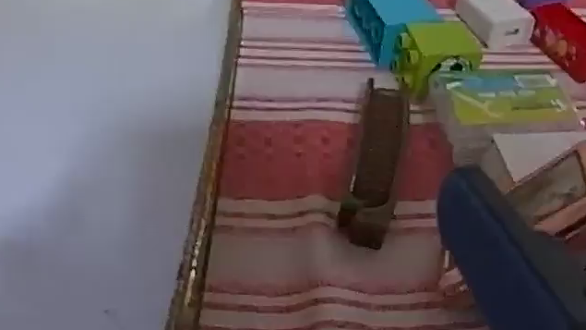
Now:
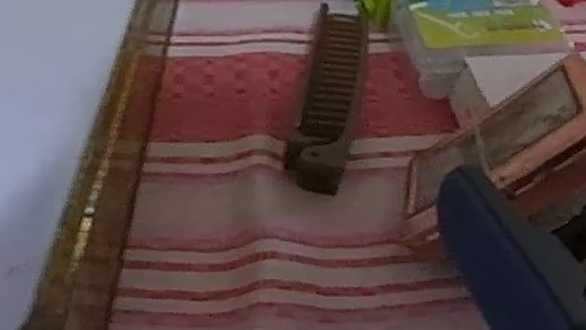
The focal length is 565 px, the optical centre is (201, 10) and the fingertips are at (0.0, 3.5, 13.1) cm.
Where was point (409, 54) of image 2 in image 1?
[443, 127]
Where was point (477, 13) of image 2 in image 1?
[504, 93]
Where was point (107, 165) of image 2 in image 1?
[205, 221]
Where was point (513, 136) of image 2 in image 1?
[532, 209]
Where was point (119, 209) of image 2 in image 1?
[203, 259]
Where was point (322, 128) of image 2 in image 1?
[372, 192]
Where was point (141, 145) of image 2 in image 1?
[215, 201]
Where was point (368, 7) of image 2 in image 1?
[408, 82]
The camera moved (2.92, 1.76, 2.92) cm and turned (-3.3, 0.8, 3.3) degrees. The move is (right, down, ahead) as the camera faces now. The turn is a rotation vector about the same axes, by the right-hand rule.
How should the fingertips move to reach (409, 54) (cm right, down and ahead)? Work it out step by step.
Same point in image 1: (443, 127)
Lens distortion: too large to triangulate
Depth ≈ 23.3 cm
Right of the camera ≈ 9.0 cm
Down from the camera ≈ 1.9 cm
From the fingertips = (right, down, depth) - fingertips = (9.0, 1.9, 23.3) - (0.0, 3.5, 13.1) = (9.0, -1.6, 10.2) cm
Between the fingers? no
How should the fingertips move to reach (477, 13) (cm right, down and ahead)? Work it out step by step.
Same point in image 1: (504, 93)
Lens distortion: too large to triangulate
Depth ≈ 23.1 cm
Right of the camera ≈ 12.3 cm
Down from the camera ≈ 0.1 cm
From the fingertips = (right, down, depth) - fingertips = (12.3, 0.1, 23.1) - (0.0, 3.5, 13.1) = (12.3, -3.4, 10.0) cm
Between the fingers? no
